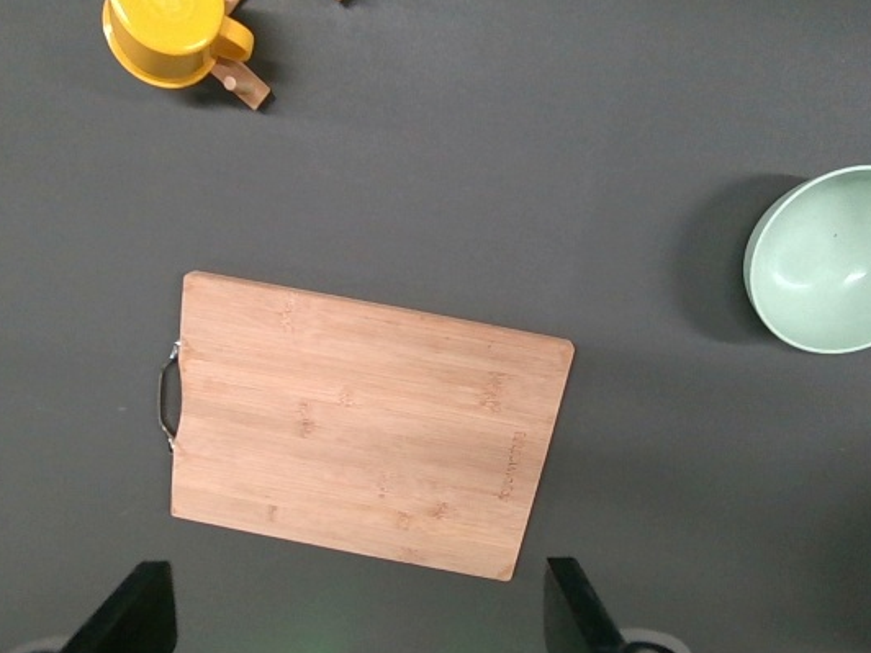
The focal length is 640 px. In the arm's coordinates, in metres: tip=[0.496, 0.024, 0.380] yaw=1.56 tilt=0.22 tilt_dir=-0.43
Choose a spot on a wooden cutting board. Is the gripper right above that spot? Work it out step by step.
Wooden cutting board: at (364, 452)
Spot straight below the gripper: (428, 303)
Gap right in the picture ≈ -0.058 m
Gap up in the picture ≈ -0.133 m
Picture right, in the arm's axes = (cos(yaw), sin(yaw)) = (cos(1.56), sin(1.56)) = (0.011, 1.000)
Picture up, in the arm's axes = (-sin(yaw), cos(yaw)) = (-1.000, 0.011)
Move = gap right × picture right + gap up × picture up = -0.058 × (0.011, 1.000) + (-0.133) × (-1.000, 0.011) = (0.132, -0.059) m
New position = tip + move = (0.496, 0.024) + (0.132, -0.059) = (0.628, -0.035) m
Length of the move = √(0.132² + (-0.059)²) = 0.145 m
Lined up (within 0.02 m)? 0.145 ≥ 0.02, so no
